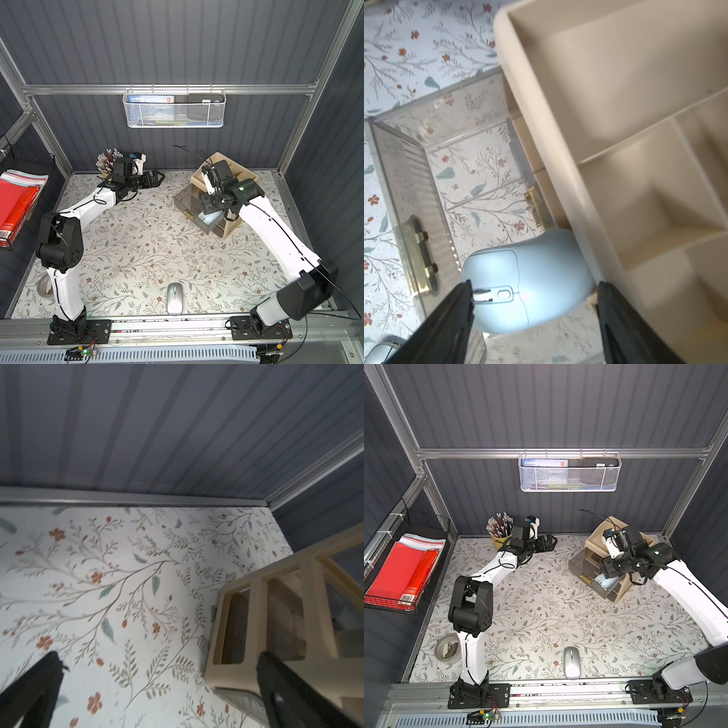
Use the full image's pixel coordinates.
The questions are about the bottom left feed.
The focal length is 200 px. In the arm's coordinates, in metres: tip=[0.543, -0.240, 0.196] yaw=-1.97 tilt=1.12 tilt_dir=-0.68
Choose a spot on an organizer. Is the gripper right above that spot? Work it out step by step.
Organizer: pixel (258, 616)
Going straight down, the gripper lands at: (79, 676)
Offset right in the picture ~ 0.193 m
Offset up in the picture ~ 0.063 m
Picture right, in the arm's axes = (cos(yaw), sin(yaw)) = (cos(-1.97), sin(-1.97)) = (-0.389, -0.921)
Picture up, in the arm's axes = (-sin(yaw), cos(yaw)) = (0.921, -0.389)
Move = offset right * picture right + offset up * picture up = 0.193 * (-0.389, -0.921) + 0.063 * (0.921, -0.389) = (-0.017, -0.202) m
Target = tip + move = (0.543, -0.240) + (-0.017, -0.202) = (0.526, -0.442) m
Length of the move = sqrt((-0.017)**2 + (-0.202)**2) = 0.203 m
Lined up (within 0.02 m)? 0.203 >= 0.02, so no
